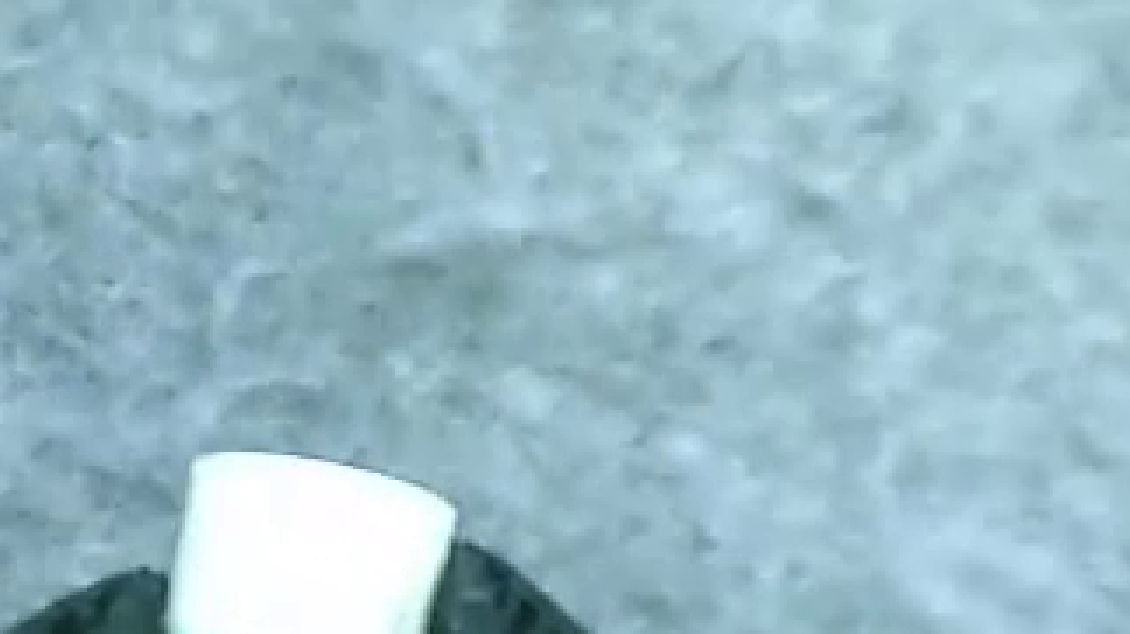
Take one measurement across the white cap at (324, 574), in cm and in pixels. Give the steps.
True size ~ 2.0 cm
Edge pixels: (181, 538), (432, 601)
Size in pixels = sqrt((432 - 181)**2 + (601 - 538)**2) = 259 px
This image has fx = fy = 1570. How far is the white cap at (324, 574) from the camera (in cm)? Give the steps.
Depth = focal length * true size / size in pixels = 1570 * 2.0 / 259 = 12.1 cm
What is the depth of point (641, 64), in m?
0.130
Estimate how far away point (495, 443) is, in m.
0.135
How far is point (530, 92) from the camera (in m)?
0.131
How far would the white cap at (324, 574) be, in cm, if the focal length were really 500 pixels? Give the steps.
Depth = focal length * true size / size in pixels = 500 * 2.0 / 259 = 3.9 cm
